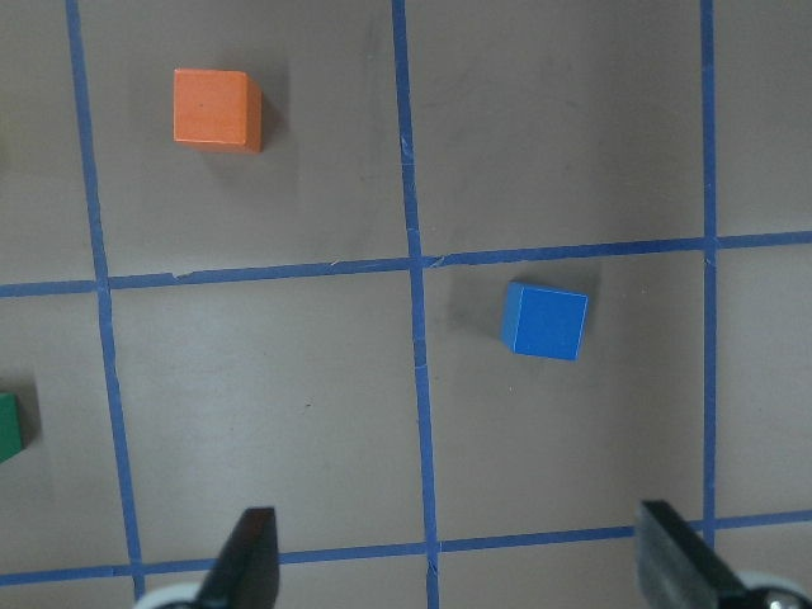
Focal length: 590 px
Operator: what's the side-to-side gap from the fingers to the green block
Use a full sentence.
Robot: With respect to the gripper tips, the lateral displacement of the green block is 0.32 m left.
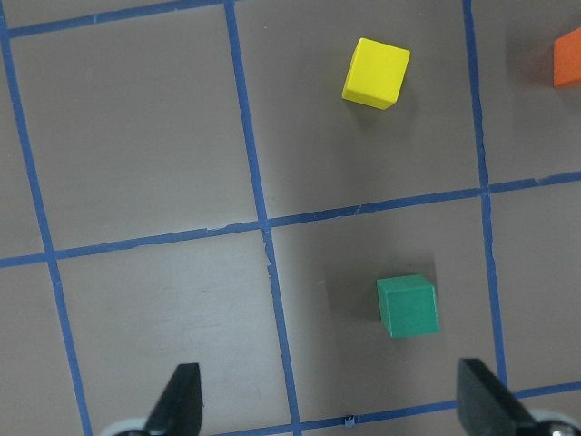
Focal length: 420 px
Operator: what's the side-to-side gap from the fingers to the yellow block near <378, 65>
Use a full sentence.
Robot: With respect to the gripper tips, the lateral displacement of the yellow block near <378, 65> is 0.06 m right.
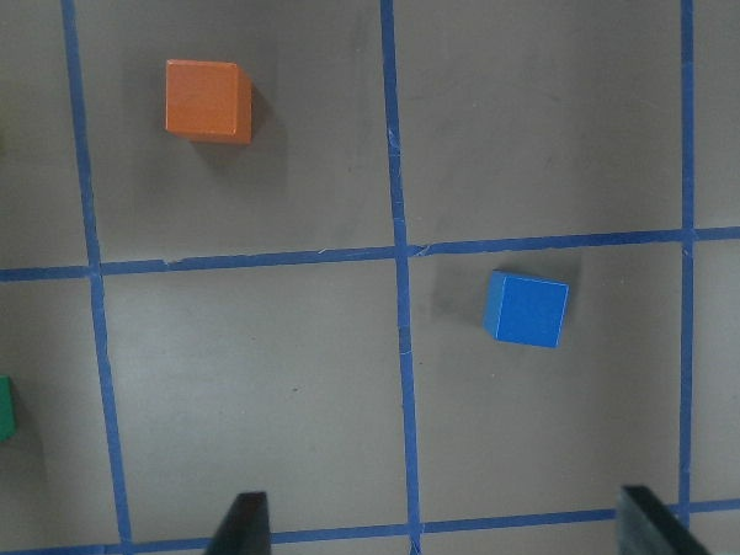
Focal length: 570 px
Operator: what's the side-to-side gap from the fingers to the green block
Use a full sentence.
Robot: With respect to the gripper tips, the lateral displacement of the green block is 0.32 m left.
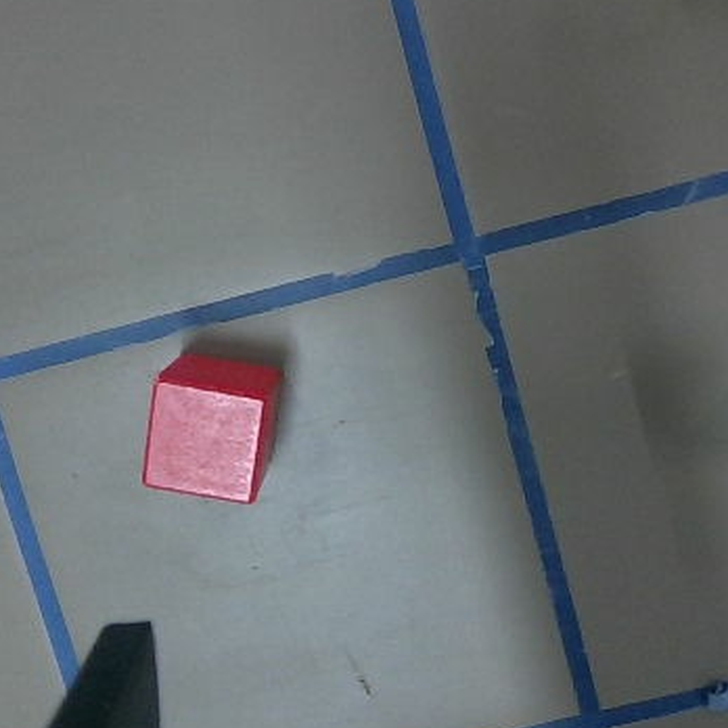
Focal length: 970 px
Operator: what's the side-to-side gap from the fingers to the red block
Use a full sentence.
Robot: With respect to the gripper tips, the lateral displacement of the red block is 0.08 m left.
